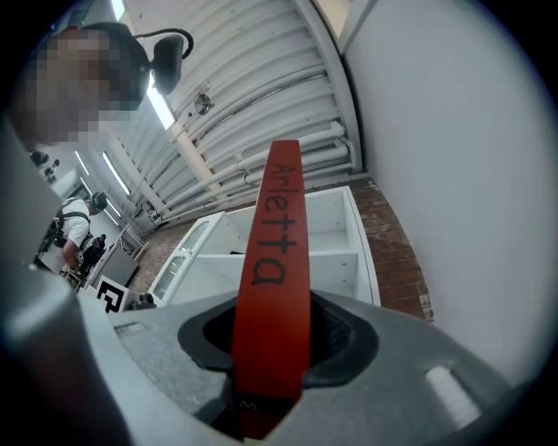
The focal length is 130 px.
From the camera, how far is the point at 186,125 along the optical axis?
1.382 meters

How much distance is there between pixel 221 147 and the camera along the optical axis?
1.607 metres

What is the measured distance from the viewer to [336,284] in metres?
0.466

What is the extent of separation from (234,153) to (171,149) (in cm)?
128.5

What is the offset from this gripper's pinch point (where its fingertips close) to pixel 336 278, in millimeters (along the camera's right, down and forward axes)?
(210, 151, 325)

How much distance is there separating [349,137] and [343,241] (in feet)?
3.447

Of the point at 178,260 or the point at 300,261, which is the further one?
the point at 178,260

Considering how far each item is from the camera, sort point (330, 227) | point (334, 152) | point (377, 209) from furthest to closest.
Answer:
point (334, 152) → point (377, 209) → point (330, 227)

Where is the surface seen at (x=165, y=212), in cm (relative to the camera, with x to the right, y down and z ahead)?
(-256.8, -19.4, 240.6)

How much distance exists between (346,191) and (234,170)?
46.27 inches

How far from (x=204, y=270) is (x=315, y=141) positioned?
47.03 inches

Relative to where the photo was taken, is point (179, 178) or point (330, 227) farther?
point (179, 178)

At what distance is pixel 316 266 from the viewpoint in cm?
39.9

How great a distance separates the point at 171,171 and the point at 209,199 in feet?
4.500

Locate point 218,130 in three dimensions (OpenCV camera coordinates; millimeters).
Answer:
(-808, -1207, 1440)

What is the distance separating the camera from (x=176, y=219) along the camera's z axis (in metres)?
2.508

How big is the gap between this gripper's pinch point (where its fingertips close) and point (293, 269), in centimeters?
3.3

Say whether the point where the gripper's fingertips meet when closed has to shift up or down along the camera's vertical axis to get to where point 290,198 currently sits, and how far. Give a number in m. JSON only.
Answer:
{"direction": "up", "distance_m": 0.073}

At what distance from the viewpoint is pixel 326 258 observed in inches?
13.98

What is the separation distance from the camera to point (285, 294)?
0.256 feet

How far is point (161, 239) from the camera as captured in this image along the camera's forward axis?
225.0 cm

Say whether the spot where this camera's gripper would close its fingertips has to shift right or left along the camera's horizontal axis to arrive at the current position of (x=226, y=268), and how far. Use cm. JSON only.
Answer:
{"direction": "left", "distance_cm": 24.8}

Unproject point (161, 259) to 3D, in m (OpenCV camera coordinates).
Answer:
(-1.781, 0.568, 1.555)

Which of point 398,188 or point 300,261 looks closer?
point 300,261

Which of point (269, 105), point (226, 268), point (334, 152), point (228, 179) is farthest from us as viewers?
point (228, 179)

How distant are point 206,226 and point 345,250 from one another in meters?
0.787

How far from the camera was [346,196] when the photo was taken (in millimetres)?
490
